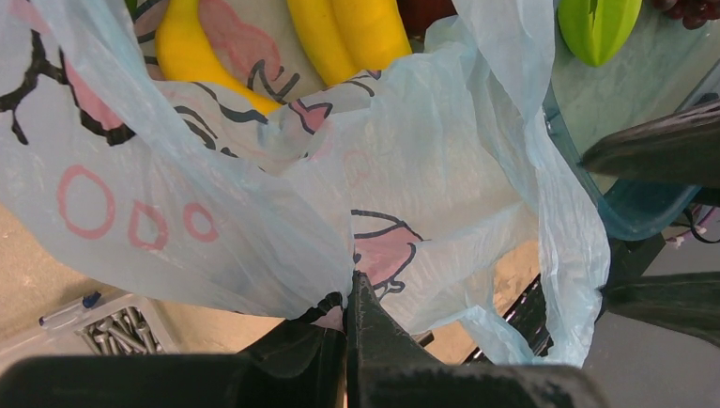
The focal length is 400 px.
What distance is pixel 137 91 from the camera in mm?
113

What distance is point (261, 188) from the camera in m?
0.125

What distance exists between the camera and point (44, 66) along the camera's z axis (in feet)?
0.370

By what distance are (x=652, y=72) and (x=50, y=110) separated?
1.710ft

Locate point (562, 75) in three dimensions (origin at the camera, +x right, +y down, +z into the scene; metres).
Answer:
(0.192, -0.121, 0.376)

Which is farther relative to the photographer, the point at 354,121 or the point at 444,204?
the point at 444,204

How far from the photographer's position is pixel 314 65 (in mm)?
269

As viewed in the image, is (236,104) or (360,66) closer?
(236,104)

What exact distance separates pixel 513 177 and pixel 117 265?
0.583 ft

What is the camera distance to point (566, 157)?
0.289m

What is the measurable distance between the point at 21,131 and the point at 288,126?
9.6cm

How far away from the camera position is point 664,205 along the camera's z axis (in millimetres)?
409

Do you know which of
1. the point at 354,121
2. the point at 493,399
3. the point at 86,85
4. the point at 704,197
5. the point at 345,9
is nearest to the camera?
the point at 493,399

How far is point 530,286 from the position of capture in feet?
1.354

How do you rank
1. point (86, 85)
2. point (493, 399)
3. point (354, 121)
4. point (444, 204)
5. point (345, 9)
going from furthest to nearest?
point (345, 9) → point (444, 204) → point (354, 121) → point (86, 85) → point (493, 399)

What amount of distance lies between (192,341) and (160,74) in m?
0.183

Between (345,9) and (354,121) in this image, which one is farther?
(345,9)

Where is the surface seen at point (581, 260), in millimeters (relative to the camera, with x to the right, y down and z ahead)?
(110, 28, 195)

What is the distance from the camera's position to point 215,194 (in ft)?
0.389

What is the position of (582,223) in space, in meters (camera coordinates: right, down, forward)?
(0.108, 0.009, 0.192)

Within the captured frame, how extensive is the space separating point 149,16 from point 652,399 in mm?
722

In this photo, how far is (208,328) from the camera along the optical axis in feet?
0.962

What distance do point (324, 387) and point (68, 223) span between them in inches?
3.69
